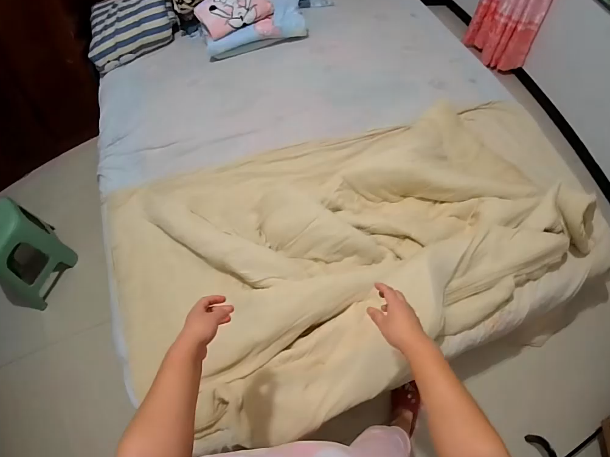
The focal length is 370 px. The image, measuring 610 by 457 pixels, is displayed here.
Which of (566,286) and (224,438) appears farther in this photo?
(566,286)

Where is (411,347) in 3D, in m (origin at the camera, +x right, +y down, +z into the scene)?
(0.161, 0.181, 0.532)

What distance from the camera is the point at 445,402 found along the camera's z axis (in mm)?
438

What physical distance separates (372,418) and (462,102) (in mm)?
1410

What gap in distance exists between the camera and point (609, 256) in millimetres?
1110

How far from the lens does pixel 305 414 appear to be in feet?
2.79

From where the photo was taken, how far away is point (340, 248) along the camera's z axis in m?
1.10

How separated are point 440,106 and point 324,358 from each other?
1114 millimetres

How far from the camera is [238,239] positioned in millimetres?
1115

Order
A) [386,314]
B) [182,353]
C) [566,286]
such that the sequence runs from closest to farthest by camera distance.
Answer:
[182,353] → [386,314] → [566,286]

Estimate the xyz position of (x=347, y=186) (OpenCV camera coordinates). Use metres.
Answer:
(0.131, -0.134, 1.176)

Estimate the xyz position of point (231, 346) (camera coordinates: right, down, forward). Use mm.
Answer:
(-202, 306, 945)

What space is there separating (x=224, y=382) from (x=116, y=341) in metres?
0.43

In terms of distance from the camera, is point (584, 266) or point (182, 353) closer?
point (182, 353)

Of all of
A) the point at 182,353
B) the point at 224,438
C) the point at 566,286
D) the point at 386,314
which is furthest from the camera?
the point at 566,286

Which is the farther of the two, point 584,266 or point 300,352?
point 584,266

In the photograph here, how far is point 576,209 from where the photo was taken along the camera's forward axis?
37.62 inches

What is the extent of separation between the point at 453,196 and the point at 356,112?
52.1 cm

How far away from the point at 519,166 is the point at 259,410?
1.22m

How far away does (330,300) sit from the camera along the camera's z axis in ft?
3.30

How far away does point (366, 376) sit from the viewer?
2.955 feet

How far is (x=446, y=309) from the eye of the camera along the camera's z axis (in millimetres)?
971

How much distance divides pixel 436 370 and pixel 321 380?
0.48 metres
